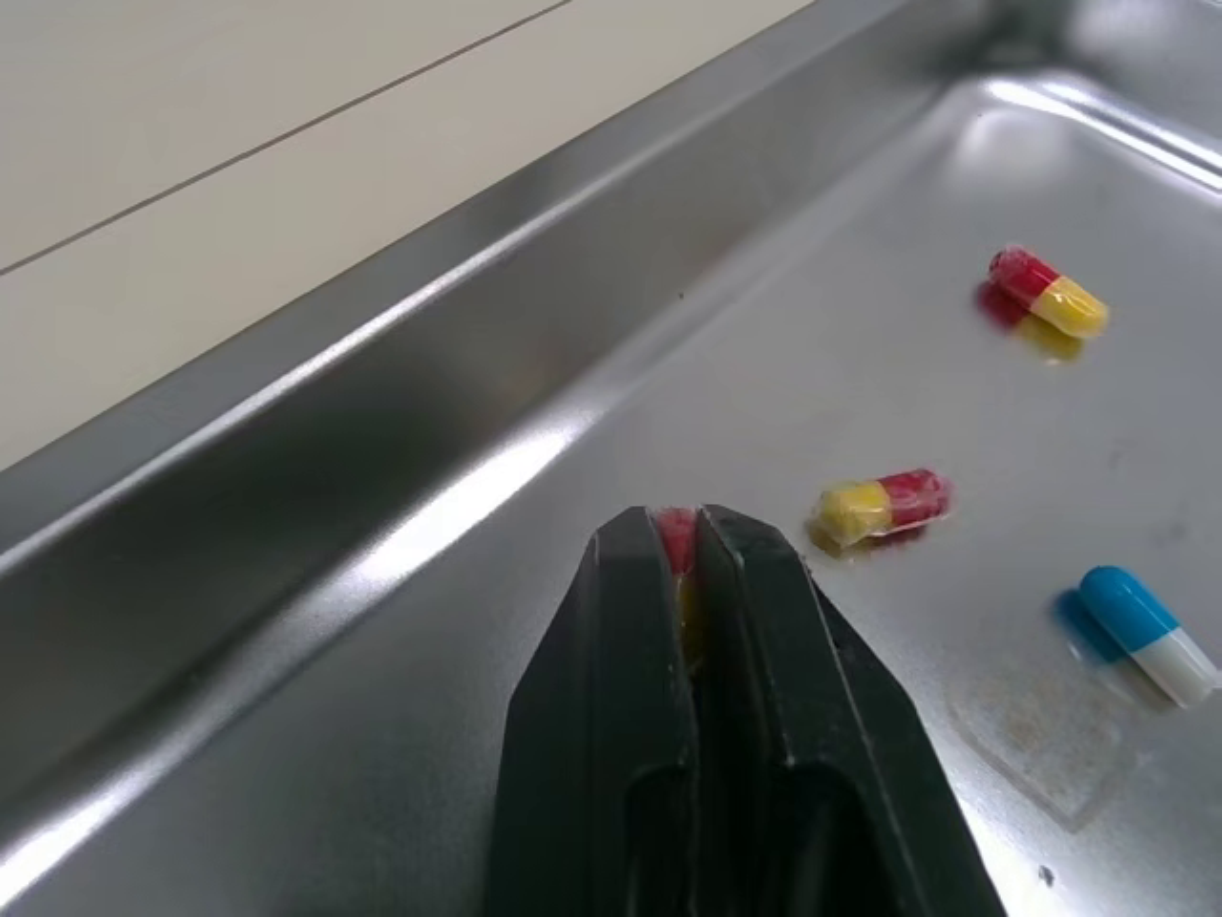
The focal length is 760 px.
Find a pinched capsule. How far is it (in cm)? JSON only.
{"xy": [1033, 281], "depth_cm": 13.1}
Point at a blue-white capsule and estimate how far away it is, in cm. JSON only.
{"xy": [1138, 621], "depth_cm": 9.6}
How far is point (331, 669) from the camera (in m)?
0.092
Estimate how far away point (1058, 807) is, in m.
0.088
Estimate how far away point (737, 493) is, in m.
0.110
